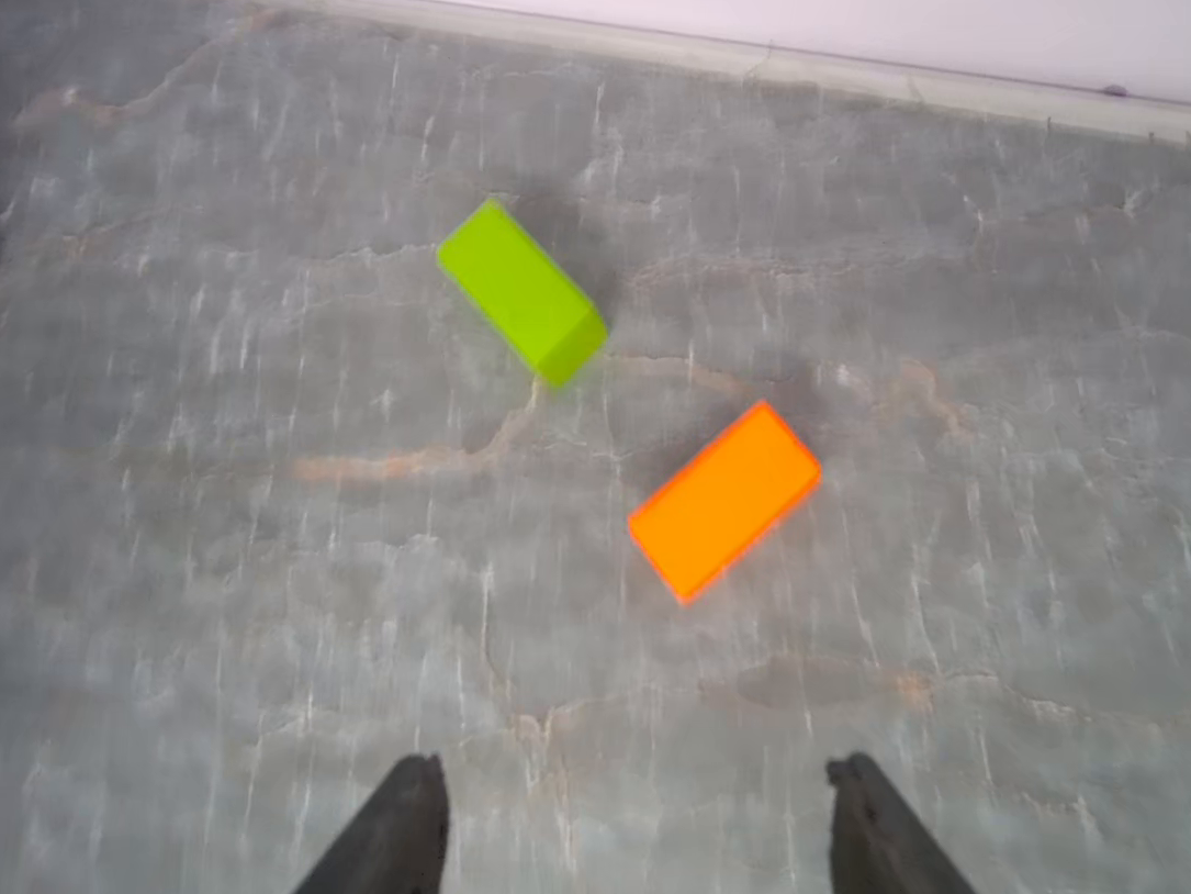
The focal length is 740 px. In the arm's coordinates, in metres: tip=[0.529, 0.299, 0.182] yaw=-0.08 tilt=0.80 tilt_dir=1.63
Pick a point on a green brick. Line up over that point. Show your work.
Green brick: at (501, 268)
Spot straight below the gripper: (694, 718)
Offset right in the picture ≈ -0.066 m
Offset up in the picture ≈ 0.143 m
Picture right, in the arm's axes = (cos(yaw), sin(yaw)) = (cos(-0.08), sin(-0.08)) = (0.997, -0.080)
Picture up, in the arm's axes = (-sin(yaw), cos(yaw)) = (0.080, 0.997)
Move = offset right · picture right + offset up · picture up = -0.066 · (0.997, -0.080) + 0.143 · (0.080, 0.997) = (-0.054, 0.148) m
Target = tip + move = (0.529, 0.299) + (-0.054, 0.148) = (0.475, 0.447) m
Length of the move = √((-0.054)² + 0.148²) = 0.158 m
Already lined up (within 0.02 m)? 0.158 ≥ 0.02, so no
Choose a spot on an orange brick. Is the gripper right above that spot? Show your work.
Orange brick: at (749, 478)
Spot straight below the gripper: (694, 718)
Offset right in the picture ≈ 0.020 m
Offset up in the picture ≈ 0.070 m
Picture right, in the arm's axes = (cos(yaw), sin(yaw)) = (cos(-0.08), sin(-0.08)) = (0.997, -0.080)
Picture up, in the arm's axes = (-sin(yaw), cos(yaw)) = (0.080, 0.997)
Move = offset right · picture right + offset up · picture up = 0.020 · (0.997, -0.080) + 0.070 · (0.080, 0.997) = (0.026, 0.068) m
Target = tip + move = (0.529, 0.299) + (0.026, 0.068) = (0.555, 0.367) m
Length of the move = √(0.026² + 0.068²) = 0.073 m
Lined up (within 0.02 m)? 0.073 ≥ 0.02, so no
